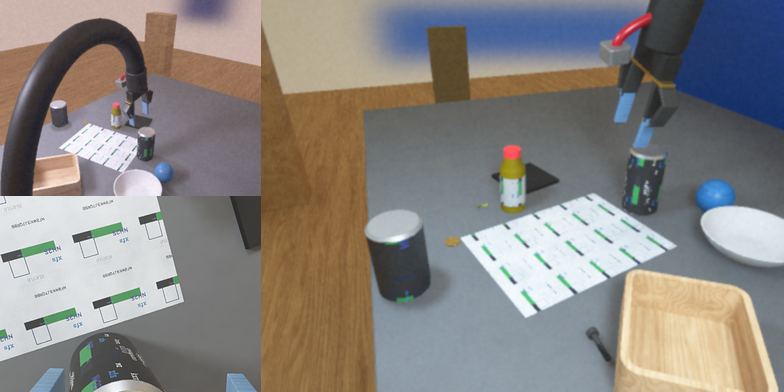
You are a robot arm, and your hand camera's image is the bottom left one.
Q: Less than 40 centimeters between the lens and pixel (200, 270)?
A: Yes.
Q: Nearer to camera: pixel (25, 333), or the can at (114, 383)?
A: The can at (114, 383).
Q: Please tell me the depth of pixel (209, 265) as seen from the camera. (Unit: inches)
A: 11.8 inches.
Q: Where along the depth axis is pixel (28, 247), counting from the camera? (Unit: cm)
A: 26.8 centimeters.
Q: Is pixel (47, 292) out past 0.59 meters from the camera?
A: No.
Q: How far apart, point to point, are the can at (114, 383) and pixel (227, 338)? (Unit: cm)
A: 17.7 centimeters.
